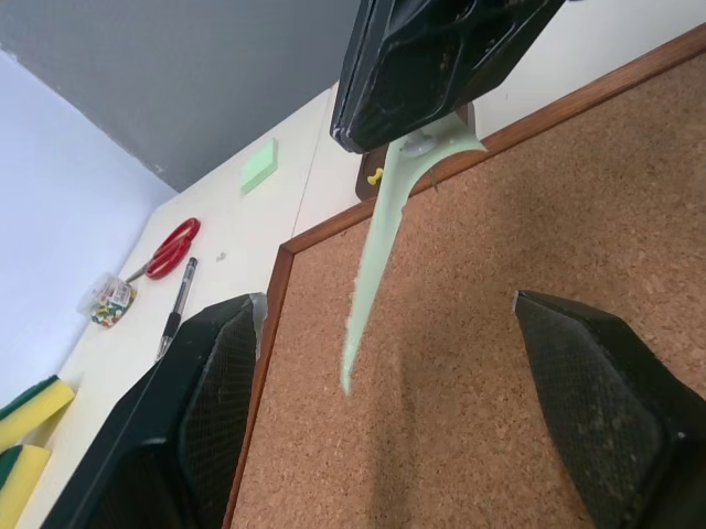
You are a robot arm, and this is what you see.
**Question:** Camera-to-spot at pixel (490, 474) range, in cm? Number only.
**Answer:** 13.9

**Question:** Is the spot at pixel (635, 354) set back farther from the camera than the spot at pixel (643, 266)?
**Answer:** no

**Question:** Measure the straight-line distance from the spot at pixel (635, 354) to the spot at pixel (534, 436). Measure in cm. Number only.
**Answer:** 8.2

